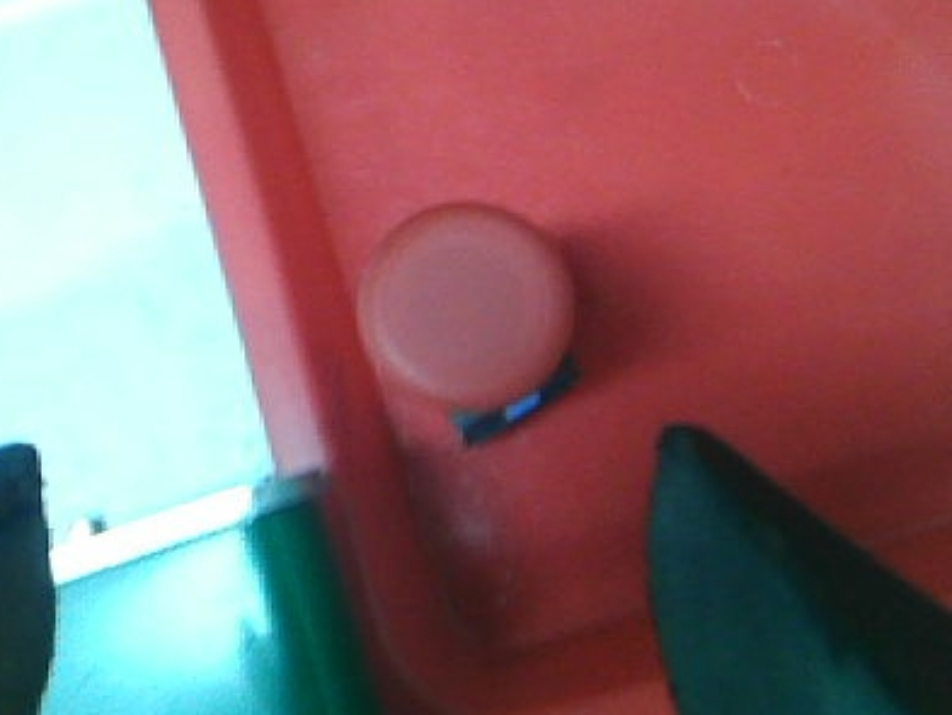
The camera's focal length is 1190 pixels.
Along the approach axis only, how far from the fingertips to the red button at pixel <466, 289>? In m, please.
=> 0.091 metres
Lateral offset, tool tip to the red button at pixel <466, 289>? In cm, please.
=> right 1.8 centimetres
